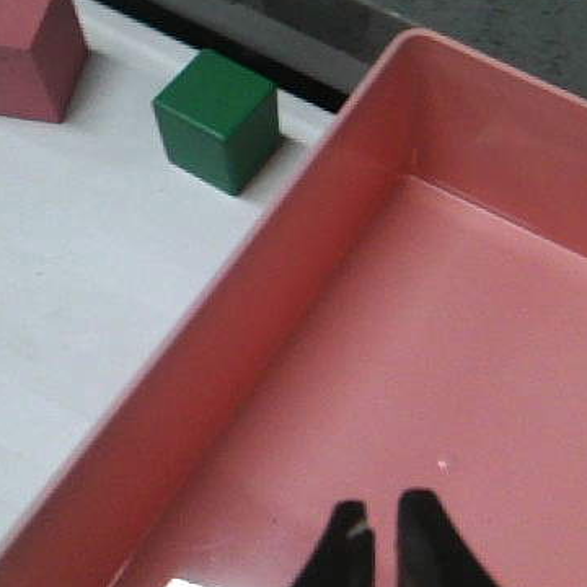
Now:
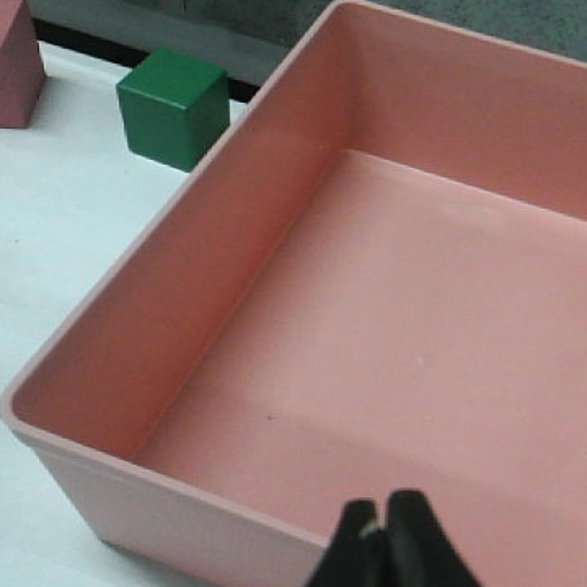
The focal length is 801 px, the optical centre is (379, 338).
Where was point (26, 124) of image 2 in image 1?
[61, 118]
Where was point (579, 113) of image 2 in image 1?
out of view
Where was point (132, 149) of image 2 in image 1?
[171, 160]
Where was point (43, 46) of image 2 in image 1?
[86, 7]
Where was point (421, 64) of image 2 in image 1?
[495, 111]
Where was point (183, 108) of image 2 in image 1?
[223, 138]
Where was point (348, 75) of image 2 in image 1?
[411, 107]
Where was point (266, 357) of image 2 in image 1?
[284, 444]
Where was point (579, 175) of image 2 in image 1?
out of view
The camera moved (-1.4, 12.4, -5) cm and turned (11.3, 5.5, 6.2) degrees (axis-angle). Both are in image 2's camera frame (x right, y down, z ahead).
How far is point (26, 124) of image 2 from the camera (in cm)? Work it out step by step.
In image 1: (61, 118)
Lens distortion: small
Corrected for the turn = (61, 118) rotated by (-11.3, -5.5, -6.2) degrees = (-35, 315)
Shift in y = 315 - 124 = 191 px
Pixels from centre = 315 - 338 = -23 px
Depth = (focal length × move down - pixels from centre × move ahead) / shift = (801 × 12.4 - (-23) × (-5)) / 191 = (9932.4 - 115) / 191 = 9817.4 / 191 = 51.4 cm
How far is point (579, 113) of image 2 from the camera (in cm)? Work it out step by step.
In image 1: out of view, so can't triangulate
Depth by eye ≈ 45.6 cm
